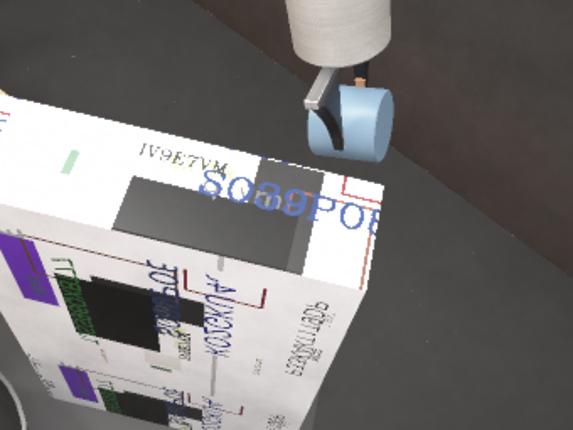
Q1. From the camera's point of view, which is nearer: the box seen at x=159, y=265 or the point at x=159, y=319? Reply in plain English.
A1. Should be the box seen at x=159, y=265.

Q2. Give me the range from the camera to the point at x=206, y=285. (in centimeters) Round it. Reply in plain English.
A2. About 33 centimetres.

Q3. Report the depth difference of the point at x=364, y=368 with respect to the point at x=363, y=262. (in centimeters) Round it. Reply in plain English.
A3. It's 30 centimetres deeper.

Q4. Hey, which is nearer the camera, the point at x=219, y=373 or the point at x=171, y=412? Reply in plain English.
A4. the point at x=219, y=373

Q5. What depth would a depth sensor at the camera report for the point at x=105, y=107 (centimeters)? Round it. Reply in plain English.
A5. It's roughly 73 centimetres from the lens.

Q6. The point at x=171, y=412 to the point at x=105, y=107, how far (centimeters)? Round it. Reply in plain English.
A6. It comes to 35 centimetres.

